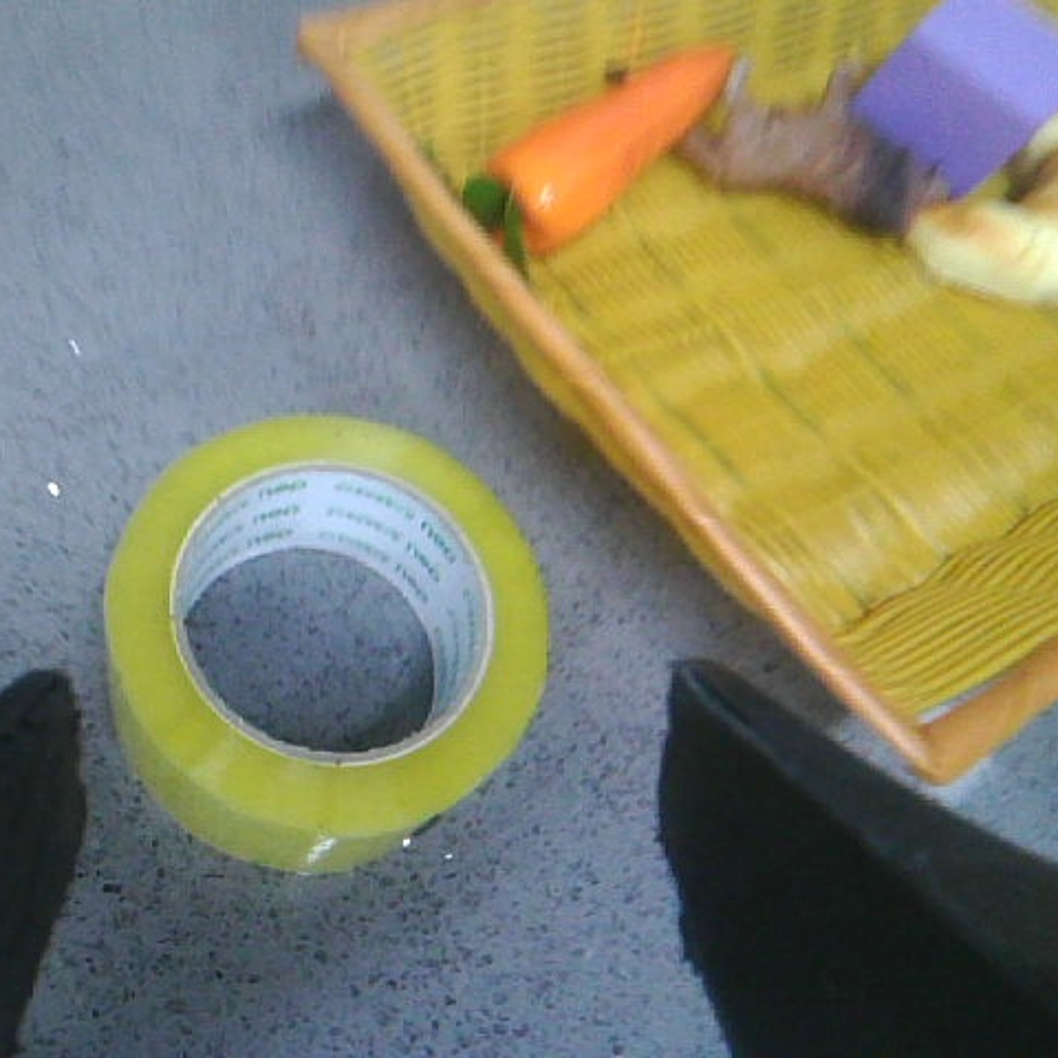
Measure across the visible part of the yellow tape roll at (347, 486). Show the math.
Physical size ≈ 10.9 cm
Opposite edges: (182, 458), (447, 808)
Apparent size = √((447 - 182)² + (808 - 458)²) = 439 px
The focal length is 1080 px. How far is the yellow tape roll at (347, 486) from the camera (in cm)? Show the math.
Depth = focal length × physical size / apparent size = 1080 × 10.9 / 439 = 26.8 cm
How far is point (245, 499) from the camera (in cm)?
28.6
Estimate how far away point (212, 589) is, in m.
0.314
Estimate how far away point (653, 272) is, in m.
0.398
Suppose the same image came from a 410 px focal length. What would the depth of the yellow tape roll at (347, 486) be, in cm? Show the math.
Depth = focal length × physical size / apparent size = 410 × 10.9 / 439 = 10.2 cm
